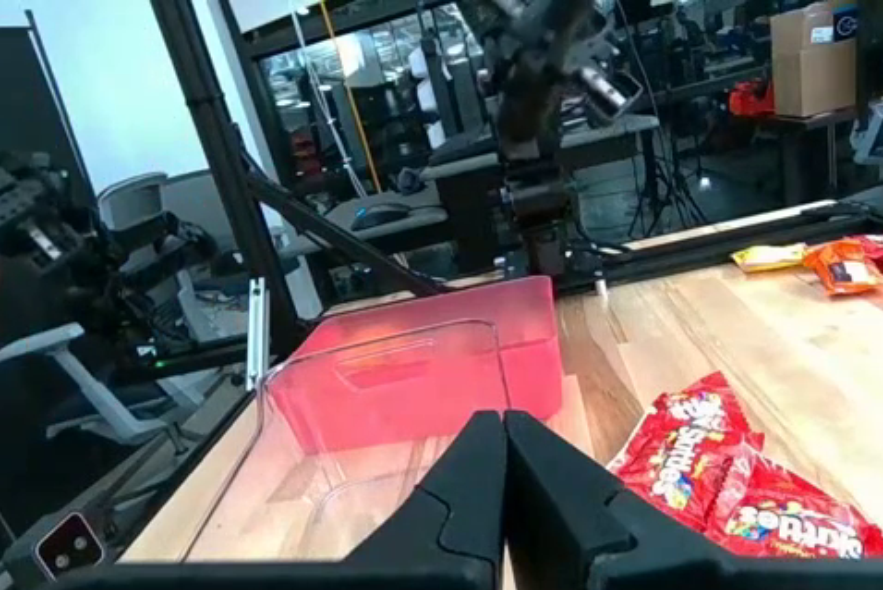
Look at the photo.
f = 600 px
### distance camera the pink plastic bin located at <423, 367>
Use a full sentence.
In camera coordinates, the pink plastic bin located at <423, 367> has a depth of 447 millimeters.

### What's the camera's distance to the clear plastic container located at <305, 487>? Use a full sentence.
Along the camera's viewing axis, the clear plastic container located at <305, 487> is 478 millimeters out.

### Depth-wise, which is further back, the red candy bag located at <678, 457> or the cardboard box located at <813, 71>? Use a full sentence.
Depth comparison of the red candy bag located at <678, 457> and the cardboard box located at <813, 71>: the farther is the cardboard box.

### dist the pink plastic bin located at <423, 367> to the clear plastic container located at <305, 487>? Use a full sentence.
The pink plastic bin located at <423, 367> and the clear plastic container located at <305, 487> are 140 millimeters apart.

